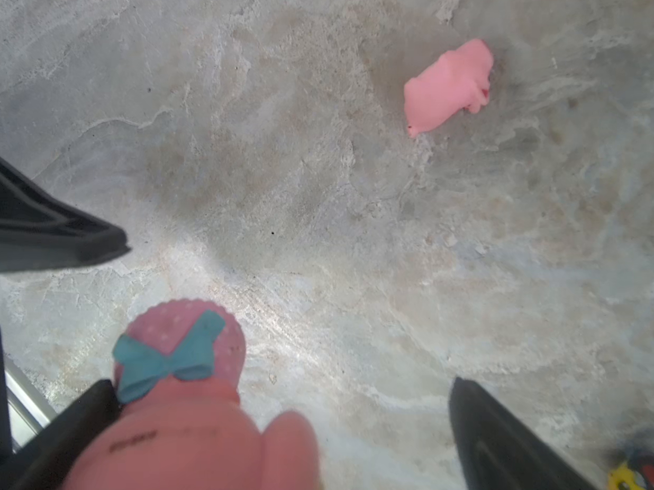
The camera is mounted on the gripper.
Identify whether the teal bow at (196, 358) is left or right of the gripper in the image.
Left, as far as I can tell.

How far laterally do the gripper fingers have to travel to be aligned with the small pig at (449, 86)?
For the small pig at (449, 86): 7.5 cm to the right.

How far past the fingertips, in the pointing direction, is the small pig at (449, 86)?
Approximately 11.2 cm.

